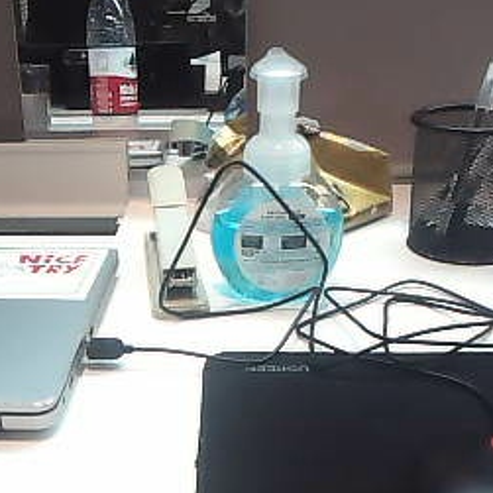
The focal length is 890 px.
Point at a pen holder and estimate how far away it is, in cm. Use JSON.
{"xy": [468, 191], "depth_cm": 63.5}
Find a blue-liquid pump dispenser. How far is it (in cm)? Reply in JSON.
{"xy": [268, 260], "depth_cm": 57.8}
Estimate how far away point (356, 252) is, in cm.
68.0
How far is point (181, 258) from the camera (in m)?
0.583
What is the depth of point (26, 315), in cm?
53.7
